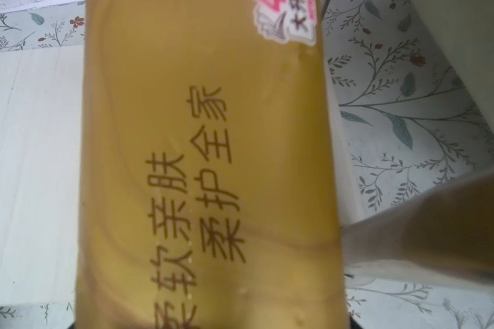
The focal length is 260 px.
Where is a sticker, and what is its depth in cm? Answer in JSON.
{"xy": [284, 11], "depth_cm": 7.6}
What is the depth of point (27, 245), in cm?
17.7
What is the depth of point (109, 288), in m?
0.062
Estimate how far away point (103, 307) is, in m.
0.061
